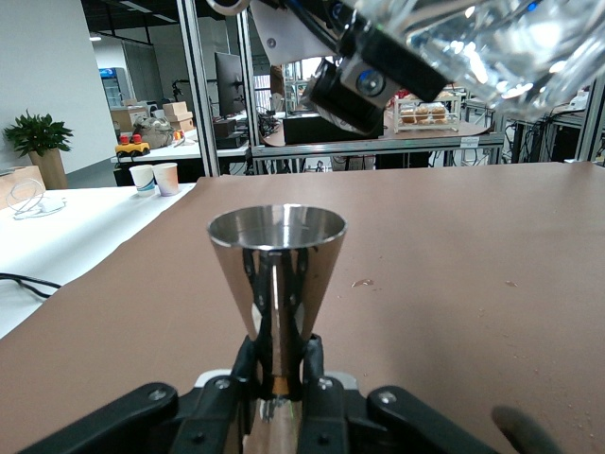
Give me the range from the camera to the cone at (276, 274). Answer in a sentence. I'd say 110 millimetres.
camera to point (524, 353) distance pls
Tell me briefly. 382 millimetres.
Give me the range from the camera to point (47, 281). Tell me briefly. Maybe 609 millimetres.
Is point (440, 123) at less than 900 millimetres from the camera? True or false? False
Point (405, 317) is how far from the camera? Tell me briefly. Depth: 455 millimetres.
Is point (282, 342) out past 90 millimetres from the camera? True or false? True
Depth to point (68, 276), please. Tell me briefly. Maybe 632 millimetres.
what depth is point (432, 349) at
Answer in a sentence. Point (432, 349) sits about 397 millimetres away.
